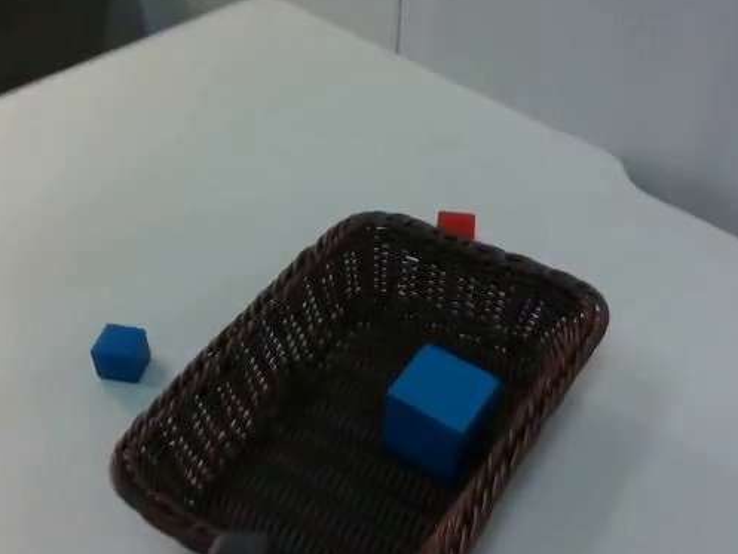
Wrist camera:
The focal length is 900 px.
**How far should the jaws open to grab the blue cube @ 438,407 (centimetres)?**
The blue cube @ 438,407: about 5.4 cm.

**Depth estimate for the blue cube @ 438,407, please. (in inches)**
It's roughly 20.0 in from the lens.

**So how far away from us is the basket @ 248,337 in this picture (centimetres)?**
About 55.3 cm from the camera.

